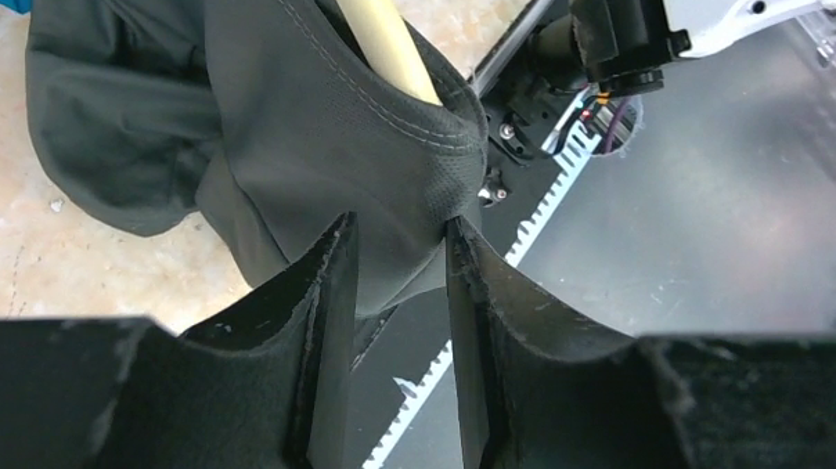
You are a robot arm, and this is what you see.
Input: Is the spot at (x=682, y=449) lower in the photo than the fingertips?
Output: Yes.
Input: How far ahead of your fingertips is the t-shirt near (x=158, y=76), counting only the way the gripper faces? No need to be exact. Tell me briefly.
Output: About 18 centimeters along the axis.
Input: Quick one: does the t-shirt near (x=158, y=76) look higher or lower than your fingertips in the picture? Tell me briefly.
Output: In the picture, the t-shirt near (x=158, y=76) appears higher than the fingertips.
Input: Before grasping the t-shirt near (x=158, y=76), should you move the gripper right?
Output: no
